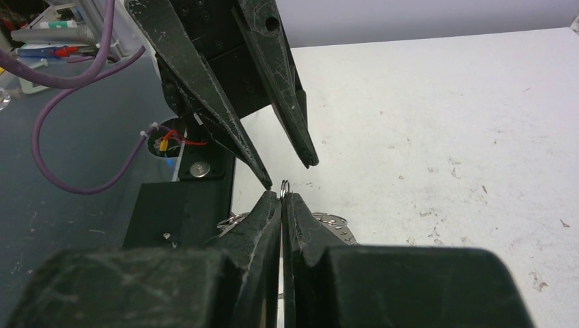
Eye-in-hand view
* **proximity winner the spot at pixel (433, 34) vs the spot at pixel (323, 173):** the spot at pixel (323, 173)
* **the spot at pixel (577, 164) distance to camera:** 41.7 centimeters
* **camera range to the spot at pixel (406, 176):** 42.2 centimeters
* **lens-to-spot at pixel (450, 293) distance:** 3.1 centimeters
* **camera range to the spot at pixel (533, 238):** 35.4 centimeters
